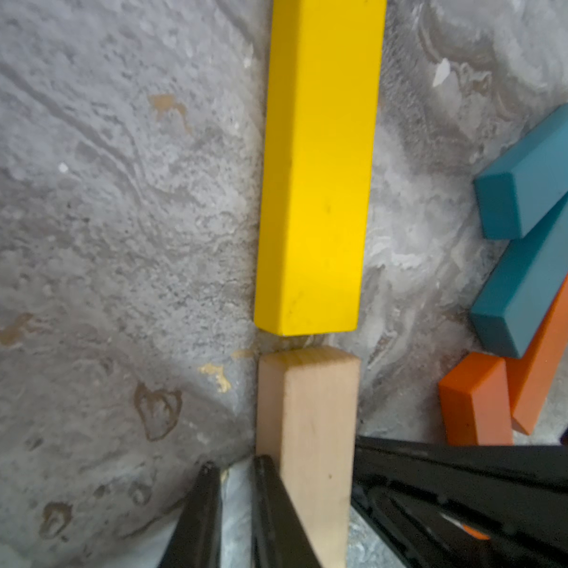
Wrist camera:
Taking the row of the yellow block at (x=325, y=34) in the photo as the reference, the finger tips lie below it.
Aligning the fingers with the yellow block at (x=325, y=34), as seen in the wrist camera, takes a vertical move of 106 millimeters up.
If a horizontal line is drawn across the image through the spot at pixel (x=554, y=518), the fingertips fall above it.
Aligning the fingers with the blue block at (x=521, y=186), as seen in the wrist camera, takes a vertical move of 65 millimeters up.
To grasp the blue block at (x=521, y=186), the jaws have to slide right.
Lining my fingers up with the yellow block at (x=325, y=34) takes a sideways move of 22 millimeters right.
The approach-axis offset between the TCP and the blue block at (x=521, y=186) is 73 millimeters.
